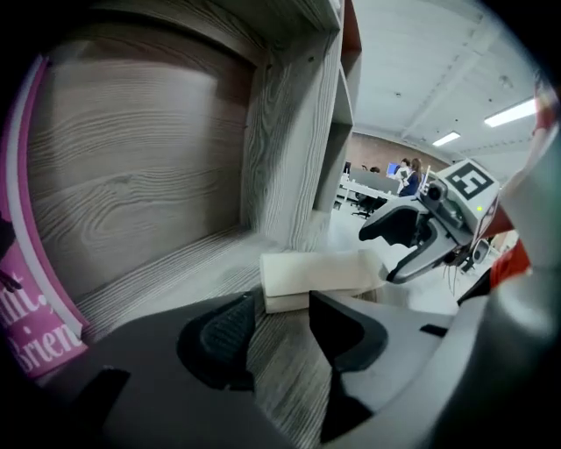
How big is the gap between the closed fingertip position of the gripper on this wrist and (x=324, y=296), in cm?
3.8

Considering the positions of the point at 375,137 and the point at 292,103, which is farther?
the point at 375,137

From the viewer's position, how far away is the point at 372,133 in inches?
123.50

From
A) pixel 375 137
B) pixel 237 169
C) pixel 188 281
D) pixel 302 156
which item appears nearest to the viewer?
pixel 188 281

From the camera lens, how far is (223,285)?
128mm

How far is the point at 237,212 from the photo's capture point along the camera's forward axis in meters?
0.238

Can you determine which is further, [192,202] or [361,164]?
[361,164]

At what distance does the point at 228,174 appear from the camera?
192mm

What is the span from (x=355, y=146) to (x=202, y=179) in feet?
15.553

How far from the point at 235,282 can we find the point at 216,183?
142 mm

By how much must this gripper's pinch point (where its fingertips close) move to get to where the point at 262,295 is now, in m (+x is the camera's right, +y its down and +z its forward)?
(-0.029, 0.026, 0.025)

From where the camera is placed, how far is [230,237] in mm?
205

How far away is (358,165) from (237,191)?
454.8 centimetres

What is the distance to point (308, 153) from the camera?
5.86 inches

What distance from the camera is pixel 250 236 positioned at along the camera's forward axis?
0.713 feet

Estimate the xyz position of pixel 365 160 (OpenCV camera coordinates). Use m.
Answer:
(2.592, -1.992, 3.453)

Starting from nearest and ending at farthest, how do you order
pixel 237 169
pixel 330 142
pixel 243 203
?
pixel 237 169 → pixel 243 203 → pixel 330 142

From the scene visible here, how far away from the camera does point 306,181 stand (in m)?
0.162

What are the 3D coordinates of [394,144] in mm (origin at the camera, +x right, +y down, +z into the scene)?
(3458, -2442, 2908)

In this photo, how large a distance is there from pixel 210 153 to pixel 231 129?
0.050 meters

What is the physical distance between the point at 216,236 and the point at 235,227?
0.042 meters

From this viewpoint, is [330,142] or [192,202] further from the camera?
[330,142]

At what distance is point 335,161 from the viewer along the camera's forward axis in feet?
1.125

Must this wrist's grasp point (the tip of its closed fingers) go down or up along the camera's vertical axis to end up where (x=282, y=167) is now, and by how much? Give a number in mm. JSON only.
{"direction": "up", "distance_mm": 131}

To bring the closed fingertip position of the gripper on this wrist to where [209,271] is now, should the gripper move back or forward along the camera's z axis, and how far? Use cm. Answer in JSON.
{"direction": "forward", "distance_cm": 3.0}

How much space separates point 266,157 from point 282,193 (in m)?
0.058

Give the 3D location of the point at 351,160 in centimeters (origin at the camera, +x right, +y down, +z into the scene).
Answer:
(219.3, -199.6, 364.2)
